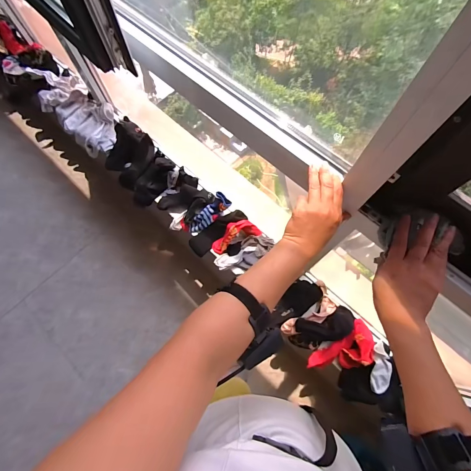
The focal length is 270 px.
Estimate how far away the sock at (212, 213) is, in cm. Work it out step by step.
Edge pixels: (226, 197), (190, 232)
Actual size ≈ 18.7 cm
Size in pixels = sqrt((226 - 190)^2 + (232 - 197)^2) = 50 px
Depth = focal length * actual size / size in pixels = 270 * 18.7 / 50 = 101.0 cm
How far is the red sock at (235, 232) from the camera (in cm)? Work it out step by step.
Edge pixels: (211, 248), (257, 227)
Actual size ≈ 18.0 cm
Size in pixels = sqrt((257 - 211)^2 + (248 - 227)^2) = 51 px
Depth = focal length * actual size / size in pixels = 270 * 18.0 / 51 = 95.3 cm
